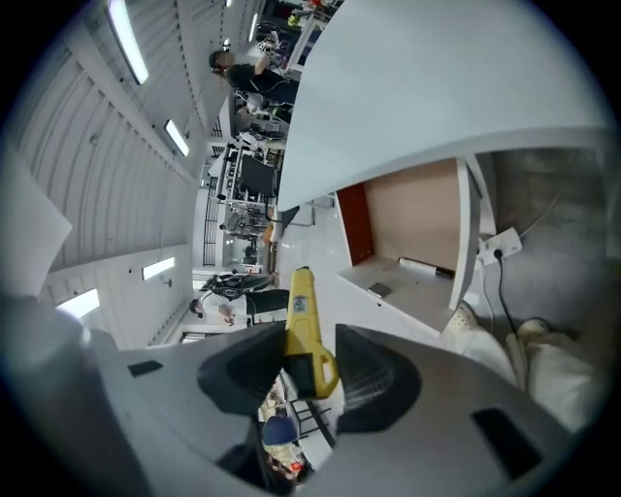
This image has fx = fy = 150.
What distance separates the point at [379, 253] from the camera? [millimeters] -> I'd estimate 440 millimetres.
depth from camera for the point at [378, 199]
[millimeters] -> I'd estimate 369 millimetres.
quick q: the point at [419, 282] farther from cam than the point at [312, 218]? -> No.
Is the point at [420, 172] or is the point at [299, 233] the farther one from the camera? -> It would be the point at [299, 233].
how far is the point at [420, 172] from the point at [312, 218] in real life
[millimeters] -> Somewhere around 1707 millimetres.
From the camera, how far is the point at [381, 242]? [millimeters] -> I'd say 417 millimetres.
